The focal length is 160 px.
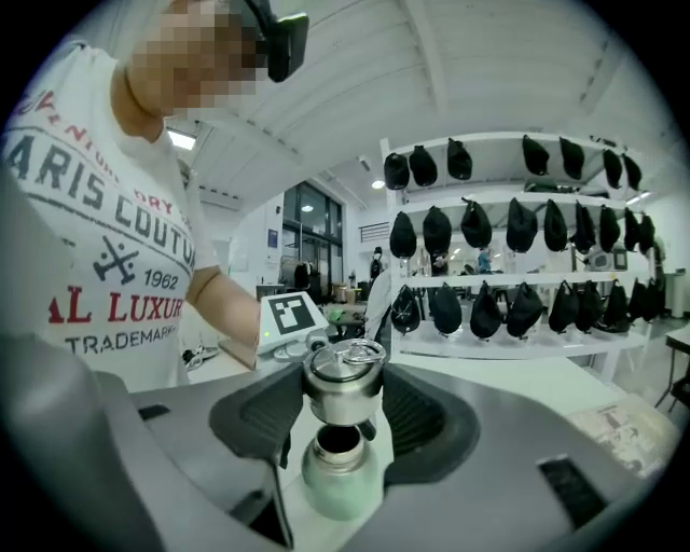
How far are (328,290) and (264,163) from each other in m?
4.404

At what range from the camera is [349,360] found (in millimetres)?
105

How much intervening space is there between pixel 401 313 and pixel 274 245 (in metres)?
3.818

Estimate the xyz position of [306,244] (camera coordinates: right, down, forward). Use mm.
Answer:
(-1259, -1304, 5301)

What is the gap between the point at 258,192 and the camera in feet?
8.703

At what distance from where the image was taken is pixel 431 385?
0.233 ft

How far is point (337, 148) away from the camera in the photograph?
175.0 centimetres

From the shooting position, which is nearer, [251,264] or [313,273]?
[251,264]

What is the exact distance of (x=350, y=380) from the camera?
0.096 meters

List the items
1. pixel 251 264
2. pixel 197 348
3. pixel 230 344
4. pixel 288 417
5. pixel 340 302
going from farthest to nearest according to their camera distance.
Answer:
1. pixel 340 302
2. pixel 251 264
3. pixel 230 344
4. pixel 197 348
5. pixel 288 417

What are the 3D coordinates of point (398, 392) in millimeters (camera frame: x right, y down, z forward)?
(34, 68, 87)

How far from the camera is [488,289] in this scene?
618mm

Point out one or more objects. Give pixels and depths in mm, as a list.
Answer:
- steel lid (343,389): 94 mm

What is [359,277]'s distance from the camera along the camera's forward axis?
23.506ft

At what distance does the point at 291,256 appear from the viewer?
187.54 inches

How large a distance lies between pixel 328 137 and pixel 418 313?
2.295 meters

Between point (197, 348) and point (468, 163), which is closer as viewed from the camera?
point (468, 163)

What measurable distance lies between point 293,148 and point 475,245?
7.997 feet
